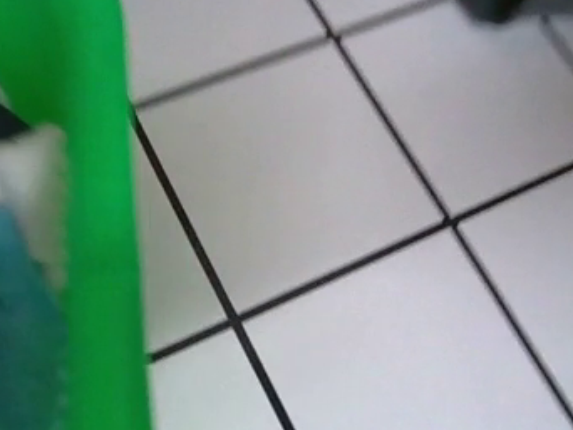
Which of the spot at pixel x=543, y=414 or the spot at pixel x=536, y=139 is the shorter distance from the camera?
The spot at pixel x=543, y=414
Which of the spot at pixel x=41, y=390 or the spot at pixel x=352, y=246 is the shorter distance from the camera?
The spot at pixel x=41, y=390
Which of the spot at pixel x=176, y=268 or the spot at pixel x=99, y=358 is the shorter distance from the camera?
The spot at pixel x=99, y=358
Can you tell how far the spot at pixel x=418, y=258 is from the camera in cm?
27.1 centimeters
